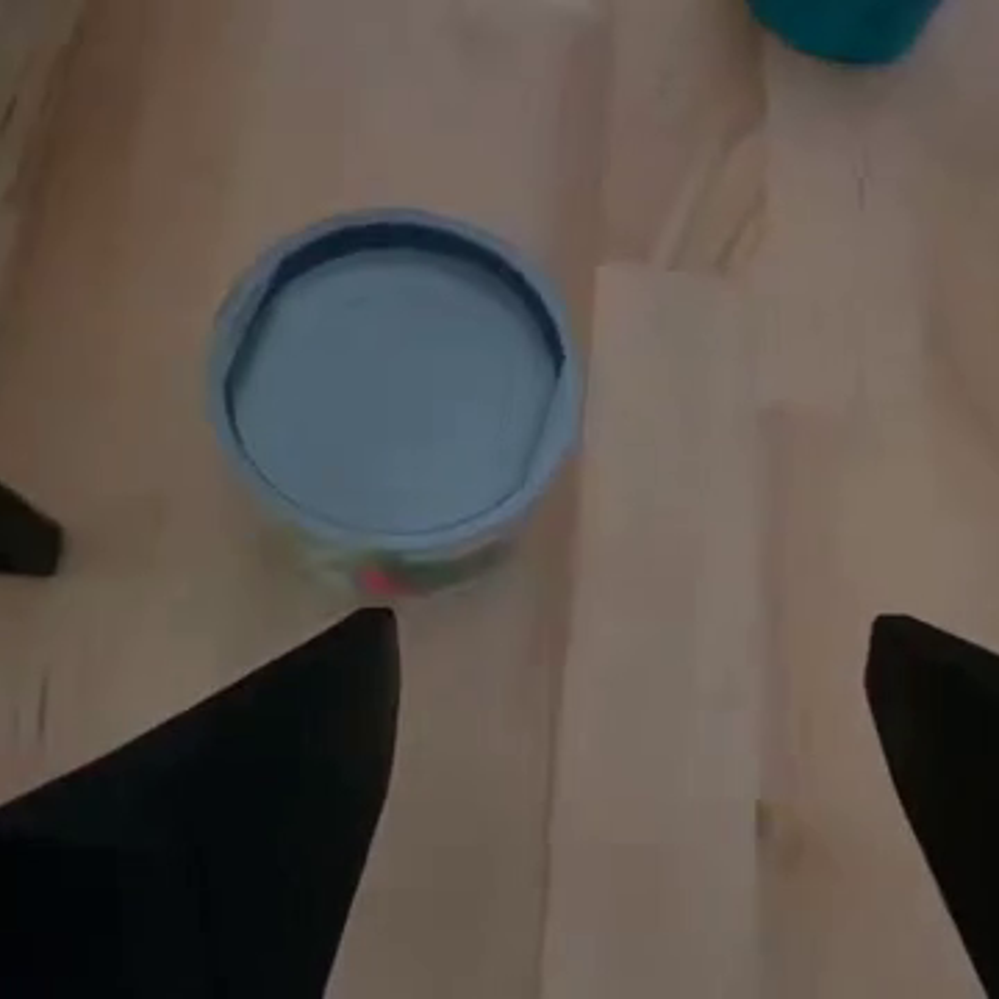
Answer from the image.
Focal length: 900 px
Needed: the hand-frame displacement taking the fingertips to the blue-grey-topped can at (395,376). I'd say 1.7 inches to the left, 0.9 inches up and 2.5 inches forward.
